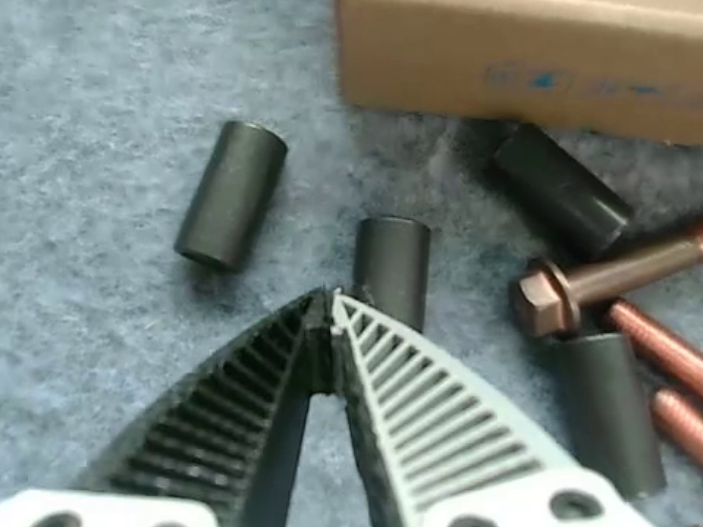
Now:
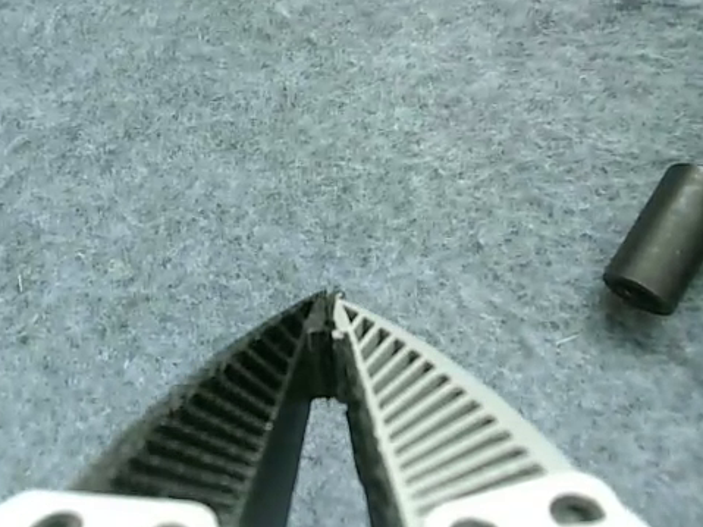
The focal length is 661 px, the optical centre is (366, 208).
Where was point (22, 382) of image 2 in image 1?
out of view
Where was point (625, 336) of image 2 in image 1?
[212, 304]
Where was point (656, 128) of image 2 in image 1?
[217, 88]
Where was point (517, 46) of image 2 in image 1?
[65, 20]
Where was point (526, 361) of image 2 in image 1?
[117, 355]
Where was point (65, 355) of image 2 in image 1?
out of view
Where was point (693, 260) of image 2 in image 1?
[250, 215]
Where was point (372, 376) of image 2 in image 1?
on the gripper
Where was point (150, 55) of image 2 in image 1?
out of view
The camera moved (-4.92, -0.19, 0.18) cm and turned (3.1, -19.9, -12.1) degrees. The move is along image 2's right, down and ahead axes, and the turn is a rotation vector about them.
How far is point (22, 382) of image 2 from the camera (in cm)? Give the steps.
In image 1: out of view, so can't triangulate
Depth ≈ 19.8 cm
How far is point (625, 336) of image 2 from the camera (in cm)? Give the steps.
In image 1: (212, 304)
Lens distortion: small
Without the rotation = (212, 304) rotated by (-3.1, 19.9, 12.1) degrees = (422, 328)
Parallax in x = 422 − 625 = -203 px
Pixels from centre = 422 − 366 = 56 px
Depth = (focal length × move right − pixels from centre × move ahead) ÷ parallax = (661 × (-4.92) − 56 × 0.18) ÷ (-203) = (-3252.12 − 10.08) ÷ (-203) = -3262.2 ÷ (-203) = 16.1 cm
